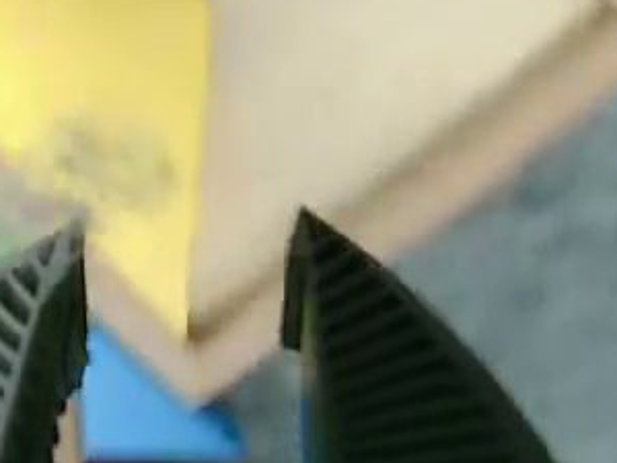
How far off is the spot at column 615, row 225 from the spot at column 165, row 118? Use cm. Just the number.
9.3

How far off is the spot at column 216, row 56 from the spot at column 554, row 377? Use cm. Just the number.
9.9

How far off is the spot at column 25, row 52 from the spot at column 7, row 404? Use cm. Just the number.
8.3

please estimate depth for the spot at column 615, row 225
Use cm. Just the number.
19.9

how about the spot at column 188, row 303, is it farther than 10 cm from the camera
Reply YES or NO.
YES.

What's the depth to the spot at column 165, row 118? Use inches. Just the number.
6.5

